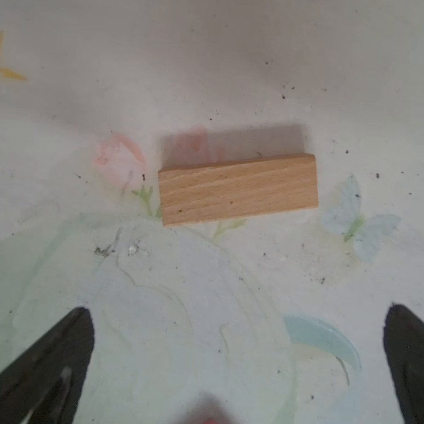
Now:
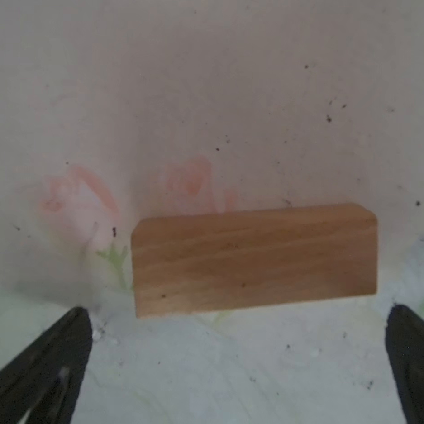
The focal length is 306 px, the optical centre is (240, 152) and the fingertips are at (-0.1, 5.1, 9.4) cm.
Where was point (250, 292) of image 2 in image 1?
[236, 207]
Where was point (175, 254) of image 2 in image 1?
[187, 183]
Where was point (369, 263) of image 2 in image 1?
[312, 186]
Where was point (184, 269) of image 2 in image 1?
[193, 193]
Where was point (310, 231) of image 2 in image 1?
[272, 166]
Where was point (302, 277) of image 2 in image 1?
[269, 196]
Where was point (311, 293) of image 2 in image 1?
[275, 207]
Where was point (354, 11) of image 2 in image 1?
[296, 26]
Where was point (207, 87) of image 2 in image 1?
[202, 78]
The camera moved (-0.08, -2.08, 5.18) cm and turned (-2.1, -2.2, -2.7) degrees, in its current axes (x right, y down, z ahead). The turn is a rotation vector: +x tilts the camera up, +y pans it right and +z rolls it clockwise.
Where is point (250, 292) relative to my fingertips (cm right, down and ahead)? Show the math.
Same point in image 1: (236, 207)
Lens distortion: small
Corrected for the turn = (236, 207) rotated by (2.1, 2.2, 2.7) degrees = (245, 196)
Disparity in y = 196 − 292 = -96 px
Pixels from centre = 196 − 152 = 44 px
Depth = (focal length × move down − pixels from centre × move ahead) ÷ disparity = (306 × (-2.08) − 44 × 5.18) ÷ (-96) = (-636.48 − 227.92) ÷ (-96) = -864.4 ÷ (-96) = 9.0 cm
Right of the camera ≈ 0.3 cm
Down from the camera ≈ 3.9 cm
From the fingertips = (right, down, depth) − fingertips = (0.3, 3.9, 9.0) − (-0.1, 5.1, 9.4) = (0.4, -1.2, -0.4) cm
Between the fingers? maybe
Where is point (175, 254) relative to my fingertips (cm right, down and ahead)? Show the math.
Same point in image 1: (187, 183)
Lens distortion: small
Corrected for the turn = (187, 183) rotated by (2.1, 2.2, 2.7) degrees = (198, 169)
Disparity in y = 169 − 254 = -85 px
Pixels from centre = 169 − 152 = 17 px
Depth = (focal length × move down − pixels from centre × move ahead) ÷ disparity = (306 × (-2.08) − 17 × 5.18) ÷ (-85) = (-636.48 − 88.06) ÷ (-85) = -724.54 ÷ (-85) = 8.5 cm
Right of the camera = (x − centre x) × depth ÷ focal length = (175 − 240) × 8.5 ÷ 306 = -1.8 cm
Down from the camera = (y − centre y) × depth ÷ focal length = (254 − 152) × 8.5 ÷ 306 = 2.8 cm
From the fingertips = (right, down, depth) − fingertips = (-1.8, 2.8, 8.5) − (-0.1, 5.1, 9.4) = (-1.7, -2.3, -0.9) cm
Between the fingers? no
